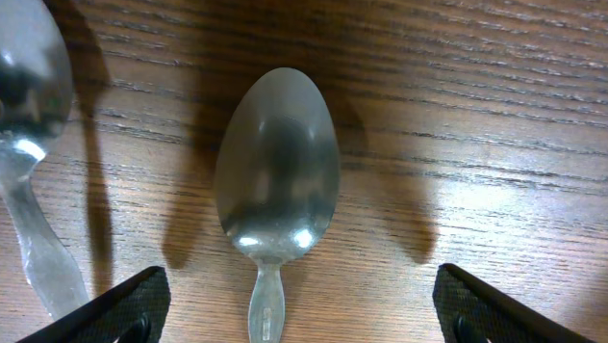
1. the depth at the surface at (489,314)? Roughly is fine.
About 7 centimetres from the camera.
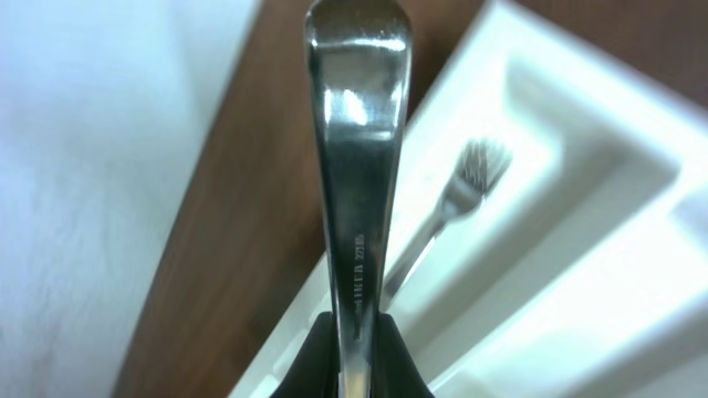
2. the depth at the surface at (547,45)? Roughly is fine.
About 17 centimetres from the camera.
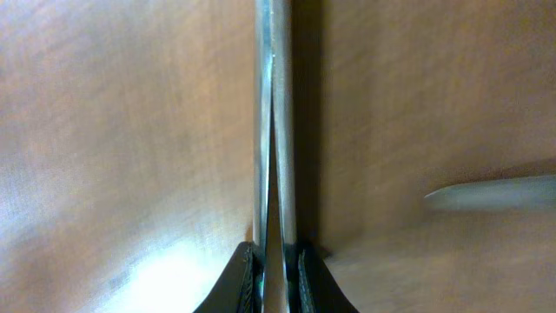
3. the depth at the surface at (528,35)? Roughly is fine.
About 7 centimetres from the camera.
